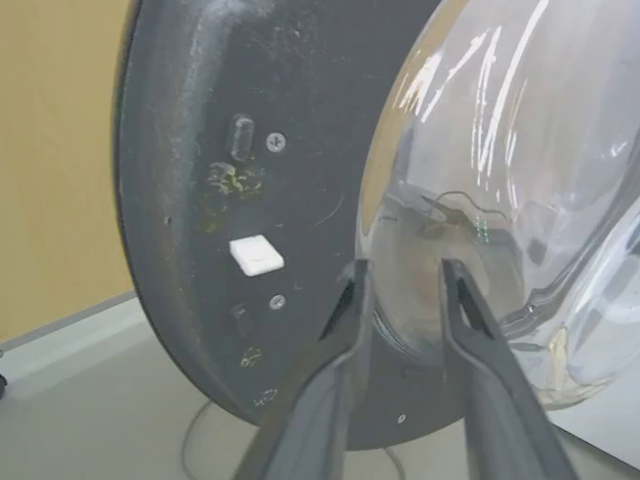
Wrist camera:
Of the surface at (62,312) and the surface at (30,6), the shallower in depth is the surface at (30,6).
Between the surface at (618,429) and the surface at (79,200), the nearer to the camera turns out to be the surface at (618,429).
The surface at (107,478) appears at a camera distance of 63.3cm.
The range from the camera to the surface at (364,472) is 62.3cm.
